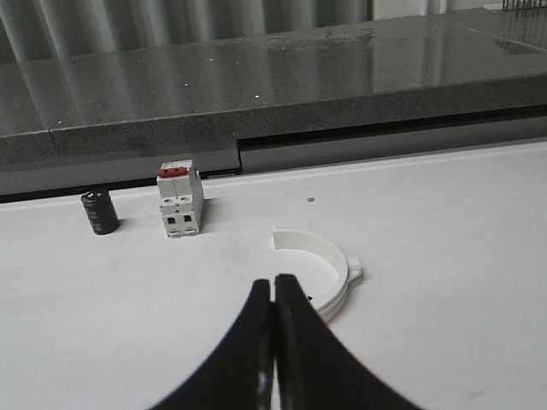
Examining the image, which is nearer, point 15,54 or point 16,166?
point 16,166

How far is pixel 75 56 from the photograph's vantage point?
101.9cm

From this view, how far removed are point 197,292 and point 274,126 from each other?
0.245 m

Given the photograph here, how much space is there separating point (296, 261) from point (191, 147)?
23.8 cm

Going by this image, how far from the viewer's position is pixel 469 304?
339 millimetres

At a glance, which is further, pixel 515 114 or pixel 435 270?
pixel 515 114

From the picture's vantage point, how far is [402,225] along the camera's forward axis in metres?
0.441

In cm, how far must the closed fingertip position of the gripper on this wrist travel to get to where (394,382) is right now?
21.0

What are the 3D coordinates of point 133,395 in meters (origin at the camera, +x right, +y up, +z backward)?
(-0.097, -0.141, -0.299)

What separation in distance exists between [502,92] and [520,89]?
22 mm

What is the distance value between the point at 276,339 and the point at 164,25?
3.451 ft

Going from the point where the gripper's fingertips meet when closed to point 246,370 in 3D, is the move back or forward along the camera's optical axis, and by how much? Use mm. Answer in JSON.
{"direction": "back", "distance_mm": 45}

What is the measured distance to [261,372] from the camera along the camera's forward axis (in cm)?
7.2

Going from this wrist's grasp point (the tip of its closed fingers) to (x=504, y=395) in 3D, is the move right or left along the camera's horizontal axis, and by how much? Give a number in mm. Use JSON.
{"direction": "right", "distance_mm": 146}

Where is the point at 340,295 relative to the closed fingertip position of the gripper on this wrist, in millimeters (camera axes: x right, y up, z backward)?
(54, -50, -229)

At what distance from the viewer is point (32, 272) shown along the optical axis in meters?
0.440

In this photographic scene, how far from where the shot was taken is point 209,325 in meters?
0.349

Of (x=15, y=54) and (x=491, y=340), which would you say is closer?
(x=491, y=340)

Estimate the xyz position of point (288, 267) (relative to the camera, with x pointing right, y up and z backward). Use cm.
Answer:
(1.7, -7.0, -40.3)

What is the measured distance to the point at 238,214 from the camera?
1.623 feet

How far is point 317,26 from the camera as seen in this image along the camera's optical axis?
3.426 feet

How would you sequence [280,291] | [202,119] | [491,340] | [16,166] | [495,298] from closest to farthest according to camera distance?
[280,291], [491,340], [495,298], [202,119], [16,166]

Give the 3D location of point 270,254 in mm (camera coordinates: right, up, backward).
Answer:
(0, -60, -424)

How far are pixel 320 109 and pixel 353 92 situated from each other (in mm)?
49

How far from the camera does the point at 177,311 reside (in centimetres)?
36.8

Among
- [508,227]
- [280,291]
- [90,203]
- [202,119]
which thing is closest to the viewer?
[280,291]

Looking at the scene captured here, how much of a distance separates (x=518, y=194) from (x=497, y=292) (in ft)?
0.561
